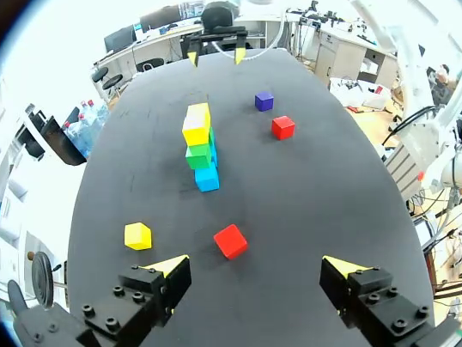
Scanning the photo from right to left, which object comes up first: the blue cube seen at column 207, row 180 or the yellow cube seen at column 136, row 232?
The blue cube.
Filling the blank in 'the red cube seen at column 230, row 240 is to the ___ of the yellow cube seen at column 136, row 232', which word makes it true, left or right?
Right.
